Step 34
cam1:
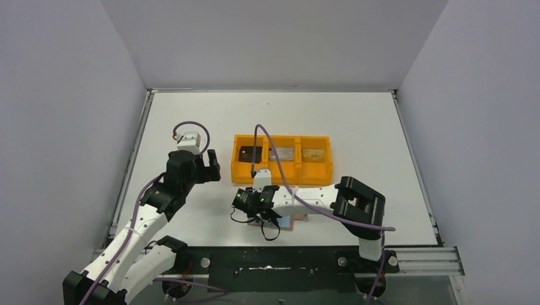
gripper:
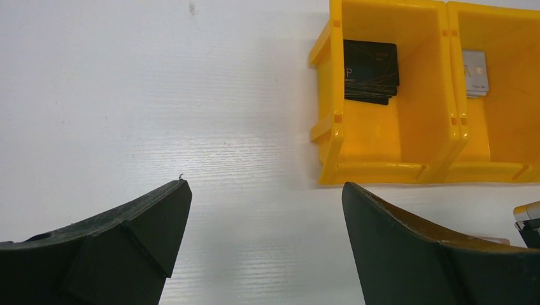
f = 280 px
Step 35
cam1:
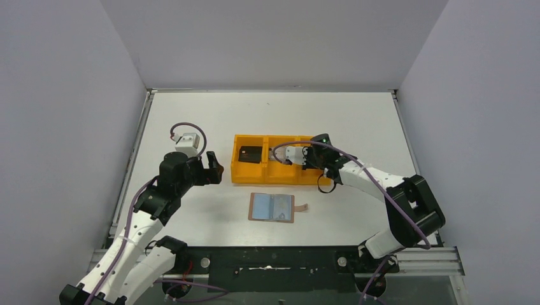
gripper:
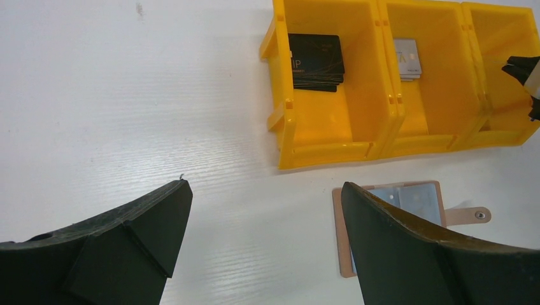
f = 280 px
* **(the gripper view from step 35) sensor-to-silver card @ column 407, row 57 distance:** 15 in
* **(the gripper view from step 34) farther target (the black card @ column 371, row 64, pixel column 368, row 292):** The black card @ column 371, row 64
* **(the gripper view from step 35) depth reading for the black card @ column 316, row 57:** 14 in
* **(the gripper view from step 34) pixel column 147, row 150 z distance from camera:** 11 in
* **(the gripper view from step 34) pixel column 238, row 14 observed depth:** 12 in
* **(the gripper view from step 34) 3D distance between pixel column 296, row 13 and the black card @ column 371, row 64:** 4 in
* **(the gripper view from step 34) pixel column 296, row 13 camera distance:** 13 in
